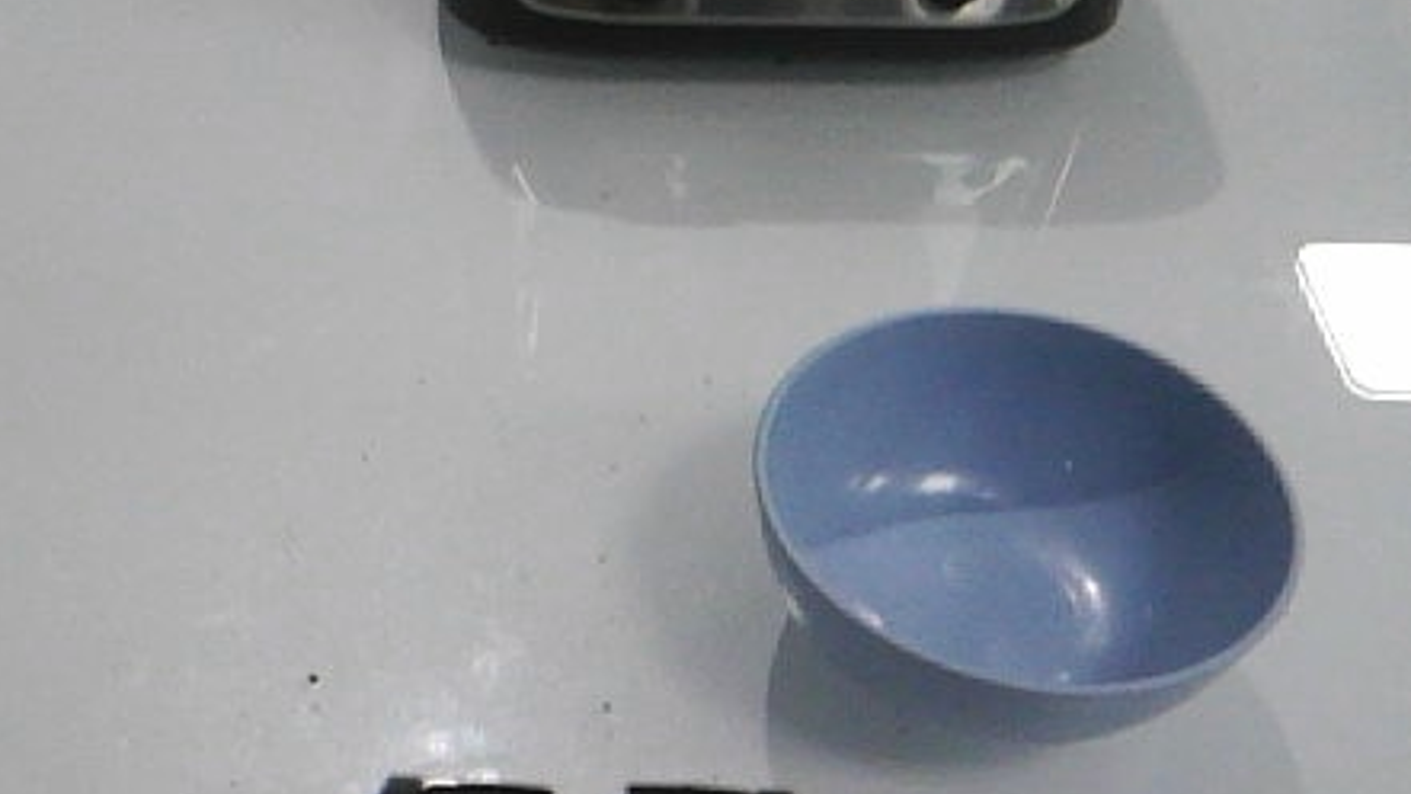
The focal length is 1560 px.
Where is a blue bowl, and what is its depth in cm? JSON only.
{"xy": [1025, 526], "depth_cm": 45.1}
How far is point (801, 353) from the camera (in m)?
0.508
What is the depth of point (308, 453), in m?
0.471
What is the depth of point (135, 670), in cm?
41.6
